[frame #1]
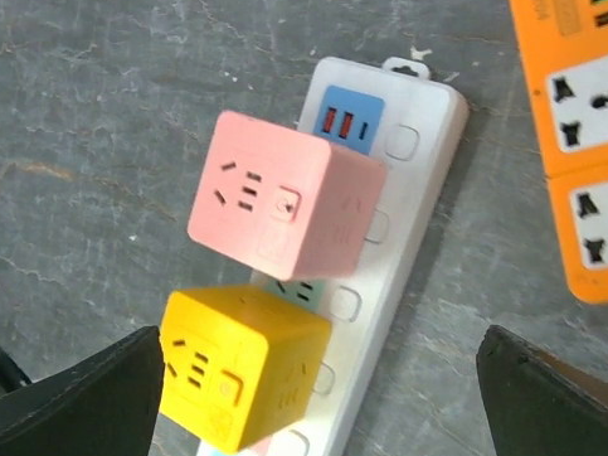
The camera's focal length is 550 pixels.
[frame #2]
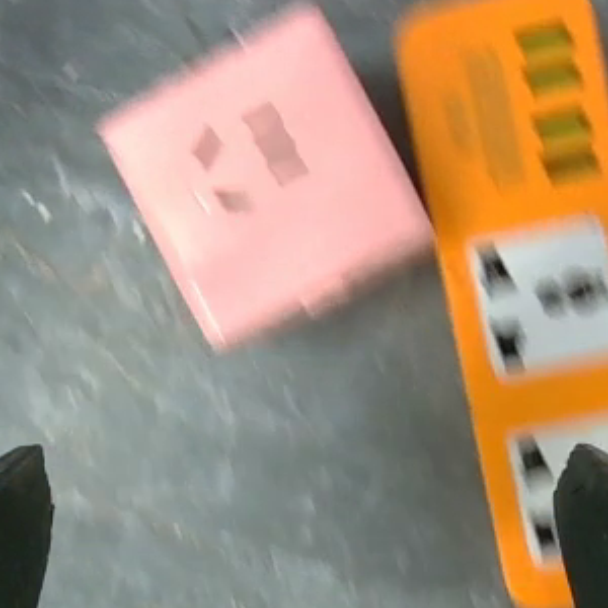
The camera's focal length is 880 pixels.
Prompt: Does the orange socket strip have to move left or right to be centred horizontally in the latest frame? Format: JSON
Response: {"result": "left"}

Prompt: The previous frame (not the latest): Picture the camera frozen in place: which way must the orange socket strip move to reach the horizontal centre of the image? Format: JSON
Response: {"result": "left"}

